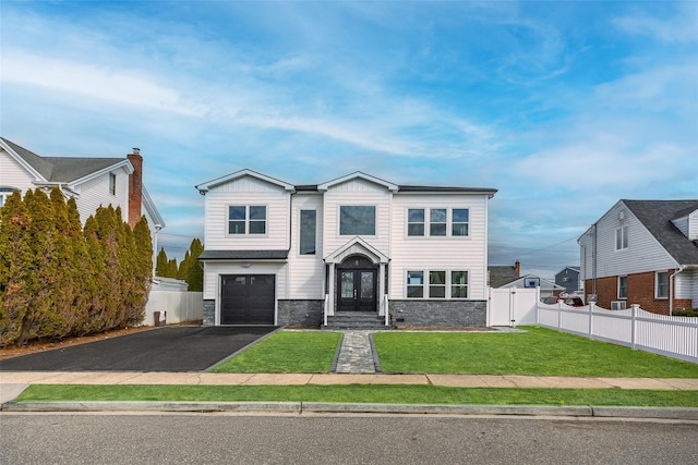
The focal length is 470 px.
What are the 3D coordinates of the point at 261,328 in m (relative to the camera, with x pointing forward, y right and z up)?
(20.58, -3.83, -4.19)

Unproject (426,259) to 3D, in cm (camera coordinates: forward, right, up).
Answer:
(2264, 374, -131)

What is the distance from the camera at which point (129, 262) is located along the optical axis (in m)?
20.5

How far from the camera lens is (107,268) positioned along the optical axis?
61.5ft

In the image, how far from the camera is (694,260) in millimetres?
22906

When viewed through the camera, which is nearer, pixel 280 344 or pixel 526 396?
pixel 526 396

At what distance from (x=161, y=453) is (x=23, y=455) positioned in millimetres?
1570

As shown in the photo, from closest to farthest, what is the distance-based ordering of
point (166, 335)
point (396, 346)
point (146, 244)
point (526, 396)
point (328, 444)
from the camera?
point (328, 444) → point (526, 396) → point (396, 346) → point (166, 335) → point (146, 244)

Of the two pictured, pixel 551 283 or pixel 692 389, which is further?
pixel 551 283

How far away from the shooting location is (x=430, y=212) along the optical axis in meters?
22.8

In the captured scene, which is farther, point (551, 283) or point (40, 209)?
point (551, 283)

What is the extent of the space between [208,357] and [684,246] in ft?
78.9

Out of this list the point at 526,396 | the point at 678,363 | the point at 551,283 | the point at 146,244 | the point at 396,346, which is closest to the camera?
the point at 526,396

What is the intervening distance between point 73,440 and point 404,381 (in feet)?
18.4

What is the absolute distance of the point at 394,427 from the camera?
21.6 ft

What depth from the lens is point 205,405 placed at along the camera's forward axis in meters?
7.50

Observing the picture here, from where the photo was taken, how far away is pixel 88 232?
712 inches

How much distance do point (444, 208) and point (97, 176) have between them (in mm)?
17996

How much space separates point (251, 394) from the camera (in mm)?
8023

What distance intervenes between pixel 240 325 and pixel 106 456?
17079 millimetres

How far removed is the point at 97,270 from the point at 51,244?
3.12 metres

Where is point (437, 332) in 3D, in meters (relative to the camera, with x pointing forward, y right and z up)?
(19.08, 3.60, -4.06)

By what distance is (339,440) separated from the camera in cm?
601
